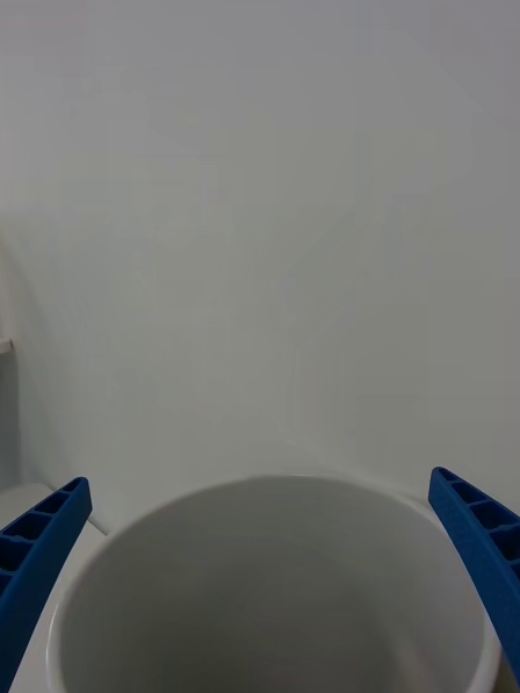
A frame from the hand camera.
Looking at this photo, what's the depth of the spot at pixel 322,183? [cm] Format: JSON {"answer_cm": 27.0}
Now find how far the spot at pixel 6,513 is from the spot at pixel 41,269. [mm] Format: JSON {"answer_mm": 415}
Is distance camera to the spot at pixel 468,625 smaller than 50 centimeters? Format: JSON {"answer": true}
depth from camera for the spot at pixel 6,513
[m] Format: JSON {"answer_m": 0.737}
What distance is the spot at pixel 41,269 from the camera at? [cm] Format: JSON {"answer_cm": 61.5}
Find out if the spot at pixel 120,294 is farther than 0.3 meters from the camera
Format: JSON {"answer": true}
